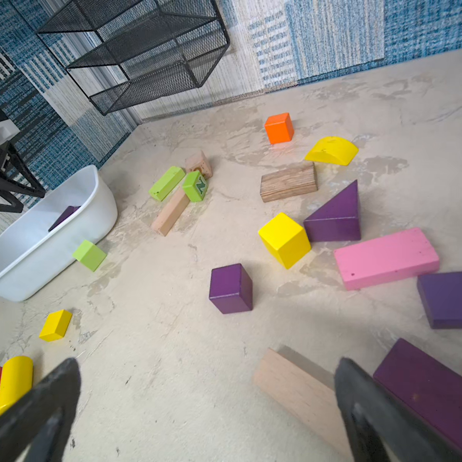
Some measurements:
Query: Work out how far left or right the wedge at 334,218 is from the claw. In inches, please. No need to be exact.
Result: 4 inches right
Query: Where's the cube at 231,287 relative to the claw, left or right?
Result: right
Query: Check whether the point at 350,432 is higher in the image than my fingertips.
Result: no
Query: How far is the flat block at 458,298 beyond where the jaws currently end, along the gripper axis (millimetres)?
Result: 60 millimetres
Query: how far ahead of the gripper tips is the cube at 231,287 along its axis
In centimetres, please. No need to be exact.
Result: 11 centimetres
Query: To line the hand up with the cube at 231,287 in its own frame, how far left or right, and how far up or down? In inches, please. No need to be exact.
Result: 1 inch right, 2 inches down
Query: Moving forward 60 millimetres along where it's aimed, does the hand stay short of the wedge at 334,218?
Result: yes
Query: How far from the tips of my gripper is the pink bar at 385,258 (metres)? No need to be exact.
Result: 0.16 metres
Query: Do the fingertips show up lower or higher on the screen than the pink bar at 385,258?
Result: lower
